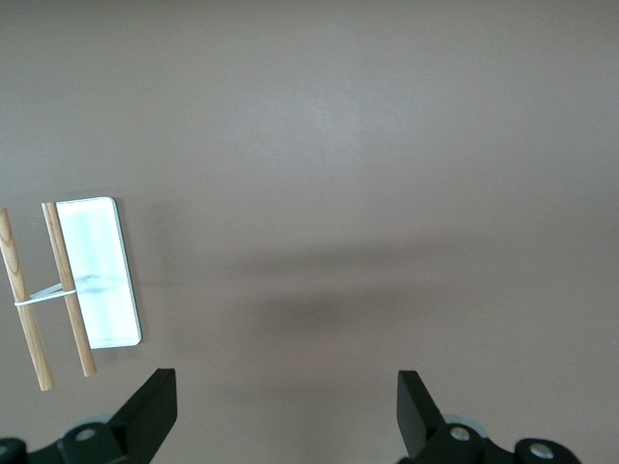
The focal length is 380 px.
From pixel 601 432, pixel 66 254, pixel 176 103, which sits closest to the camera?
pixel 66 254

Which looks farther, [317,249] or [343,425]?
[343,425]

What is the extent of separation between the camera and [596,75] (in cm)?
49.7

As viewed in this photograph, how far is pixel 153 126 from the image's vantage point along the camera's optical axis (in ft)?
1.793

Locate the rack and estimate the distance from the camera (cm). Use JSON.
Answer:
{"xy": [96, 275], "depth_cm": 59.0}

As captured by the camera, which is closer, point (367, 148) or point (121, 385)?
point (367, 148)

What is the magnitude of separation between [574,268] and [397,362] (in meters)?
0.295

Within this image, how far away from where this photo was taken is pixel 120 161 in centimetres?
55.9

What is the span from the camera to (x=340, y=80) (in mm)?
519

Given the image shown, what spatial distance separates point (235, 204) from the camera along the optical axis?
560mm

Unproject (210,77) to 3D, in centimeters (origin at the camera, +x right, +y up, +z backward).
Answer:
(-14.5, 22.5, -52.9)

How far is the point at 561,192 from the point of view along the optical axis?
52.7 centimetres

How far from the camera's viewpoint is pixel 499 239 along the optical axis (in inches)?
21.41

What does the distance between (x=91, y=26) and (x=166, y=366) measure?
52.6 cm

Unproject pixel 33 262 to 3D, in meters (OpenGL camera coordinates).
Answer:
(-0.449, -0.042, -0.598)

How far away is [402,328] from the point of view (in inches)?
22.73

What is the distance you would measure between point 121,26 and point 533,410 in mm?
846

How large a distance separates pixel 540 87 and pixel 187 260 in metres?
0.563
